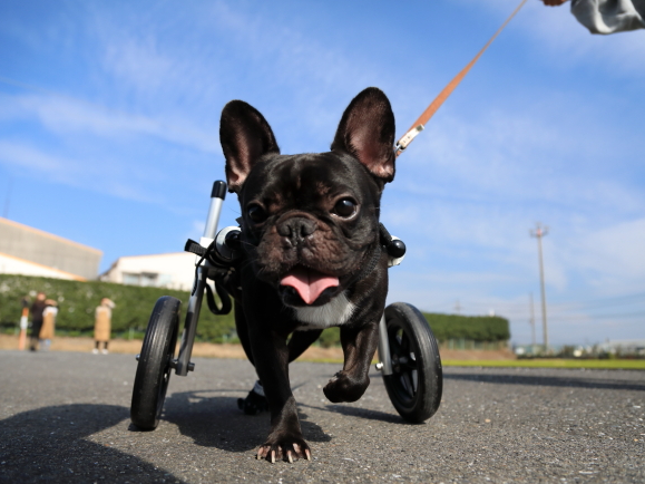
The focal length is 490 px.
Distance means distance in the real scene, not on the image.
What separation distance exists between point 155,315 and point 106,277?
5504 cm

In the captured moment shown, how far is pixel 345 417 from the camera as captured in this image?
3.87 metres

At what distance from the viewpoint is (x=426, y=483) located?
196 cm

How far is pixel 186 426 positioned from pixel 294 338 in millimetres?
966

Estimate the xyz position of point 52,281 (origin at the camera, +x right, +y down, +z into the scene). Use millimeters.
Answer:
(-12873, 1883, 23124)

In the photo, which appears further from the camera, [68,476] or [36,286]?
[36,286]

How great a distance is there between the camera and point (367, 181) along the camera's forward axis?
2779mm

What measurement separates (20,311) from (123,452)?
75.9 feet

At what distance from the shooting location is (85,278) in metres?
51.1

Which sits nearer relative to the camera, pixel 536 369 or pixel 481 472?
pixel 481 472

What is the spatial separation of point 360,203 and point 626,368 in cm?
1291

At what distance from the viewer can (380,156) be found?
2.96m

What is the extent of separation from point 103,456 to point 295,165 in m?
1.74

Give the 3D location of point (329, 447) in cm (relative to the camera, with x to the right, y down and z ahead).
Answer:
(4, 111, 267)

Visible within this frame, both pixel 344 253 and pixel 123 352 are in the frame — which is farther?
pixel 123 352

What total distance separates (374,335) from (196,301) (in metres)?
1.47

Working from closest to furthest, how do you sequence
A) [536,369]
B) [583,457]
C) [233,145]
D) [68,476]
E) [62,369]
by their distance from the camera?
[68,476] < [583,457] < [233,145] < [62,369] < [536,369]

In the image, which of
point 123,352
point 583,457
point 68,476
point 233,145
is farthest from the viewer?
point 123,352

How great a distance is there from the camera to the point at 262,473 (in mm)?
2109

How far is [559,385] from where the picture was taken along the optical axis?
6.95 metres

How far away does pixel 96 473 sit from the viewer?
2069 mm

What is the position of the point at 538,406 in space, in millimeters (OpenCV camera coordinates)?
(1958, 1489, 4506)

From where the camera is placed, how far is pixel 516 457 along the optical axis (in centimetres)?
242
